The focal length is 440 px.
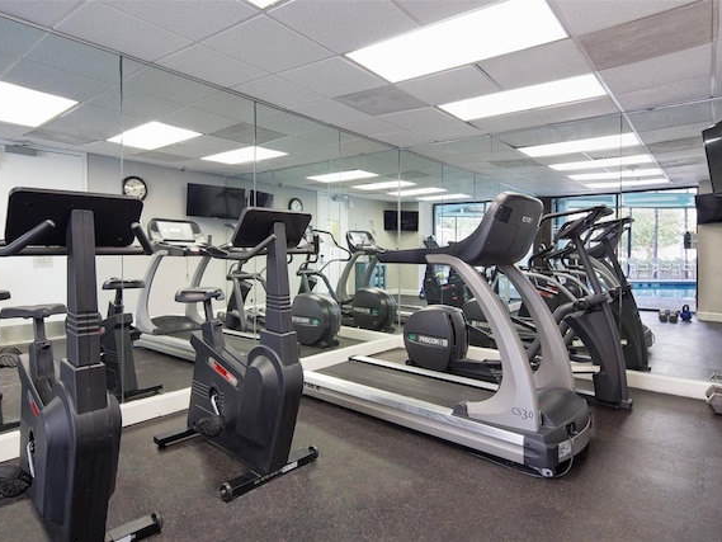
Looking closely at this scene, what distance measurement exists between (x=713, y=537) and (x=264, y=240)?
243 cm

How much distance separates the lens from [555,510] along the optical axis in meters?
2.09

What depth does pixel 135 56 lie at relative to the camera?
10.8ft

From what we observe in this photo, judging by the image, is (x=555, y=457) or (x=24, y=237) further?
(x=555, y=457)

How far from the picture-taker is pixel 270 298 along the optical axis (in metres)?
2.34

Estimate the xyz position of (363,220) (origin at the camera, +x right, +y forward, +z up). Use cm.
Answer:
(3, 657, 76)

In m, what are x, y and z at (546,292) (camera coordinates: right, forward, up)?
(2.10, 5.07, -0.24)

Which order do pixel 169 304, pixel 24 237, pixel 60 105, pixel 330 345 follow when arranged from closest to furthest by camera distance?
pixel 24 237
pixel 60 105
pixel 169 304
pixel 330 345

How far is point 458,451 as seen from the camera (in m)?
2.71

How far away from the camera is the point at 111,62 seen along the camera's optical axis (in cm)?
324

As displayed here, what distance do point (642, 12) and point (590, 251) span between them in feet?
7.79

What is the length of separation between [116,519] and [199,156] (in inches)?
130

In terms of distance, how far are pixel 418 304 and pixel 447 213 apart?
147cm

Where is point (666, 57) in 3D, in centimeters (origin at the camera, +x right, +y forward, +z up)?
(229, 337, 160)

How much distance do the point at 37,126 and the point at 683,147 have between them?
6.64 meters

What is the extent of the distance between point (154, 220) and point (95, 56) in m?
1.24

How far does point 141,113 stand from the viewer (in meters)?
3.77

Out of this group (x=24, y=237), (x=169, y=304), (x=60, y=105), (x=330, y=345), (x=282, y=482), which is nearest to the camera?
(x=24, y=237)

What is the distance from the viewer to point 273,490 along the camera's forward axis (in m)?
2.23

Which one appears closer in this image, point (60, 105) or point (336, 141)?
point (60, 105)

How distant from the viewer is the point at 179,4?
8.50 ft

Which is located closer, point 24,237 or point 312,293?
point 24,237

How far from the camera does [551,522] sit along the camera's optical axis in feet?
6.57
